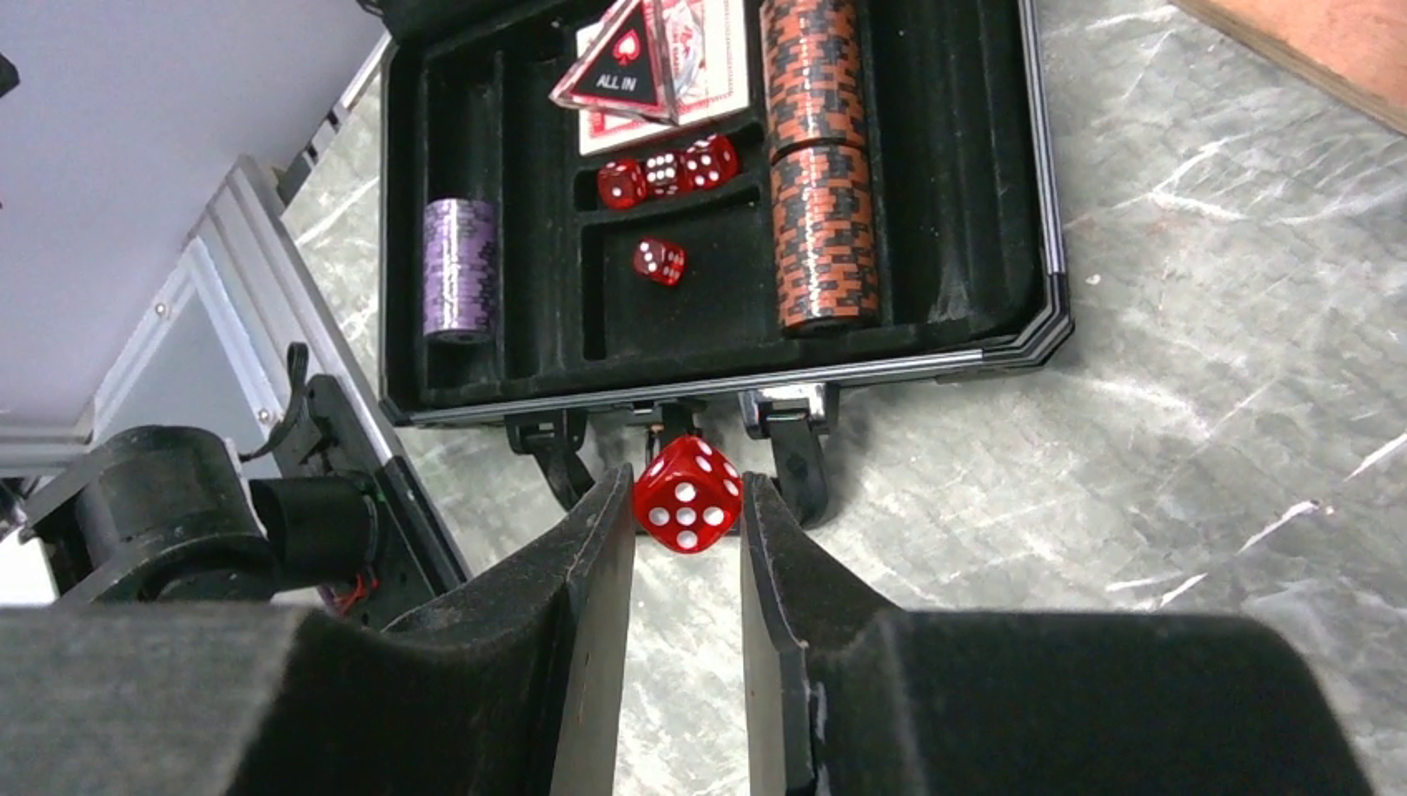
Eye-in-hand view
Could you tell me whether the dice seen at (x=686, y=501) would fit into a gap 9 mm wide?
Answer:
Nope.
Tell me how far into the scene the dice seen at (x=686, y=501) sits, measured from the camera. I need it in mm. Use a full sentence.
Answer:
The photo places the dice seen at (x=686, y=501) at a depth of 144 mm.
